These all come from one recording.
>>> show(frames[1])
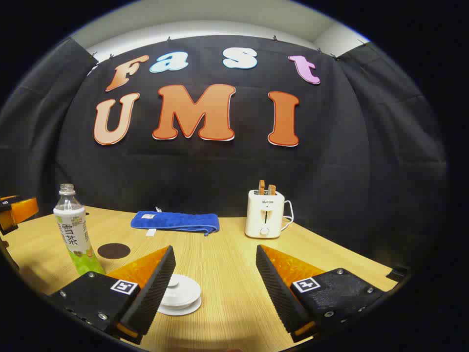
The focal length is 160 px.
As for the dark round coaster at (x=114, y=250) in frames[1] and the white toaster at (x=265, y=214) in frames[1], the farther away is the white toaster.
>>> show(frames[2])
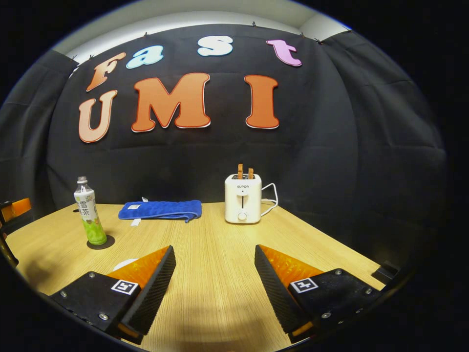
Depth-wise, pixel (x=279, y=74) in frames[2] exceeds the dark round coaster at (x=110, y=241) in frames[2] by 0.467 m.
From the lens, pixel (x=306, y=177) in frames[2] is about 0.930 m away.
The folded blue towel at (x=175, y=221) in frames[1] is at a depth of 0.624 m.
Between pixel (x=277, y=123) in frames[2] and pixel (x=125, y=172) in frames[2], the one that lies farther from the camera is pixel (x=277, y=123) in frames[2].
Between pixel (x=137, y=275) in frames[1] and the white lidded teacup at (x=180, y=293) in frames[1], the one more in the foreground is pixel (x=137, y=275) in frames[1].
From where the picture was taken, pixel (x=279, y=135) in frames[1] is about 0.872 m away.
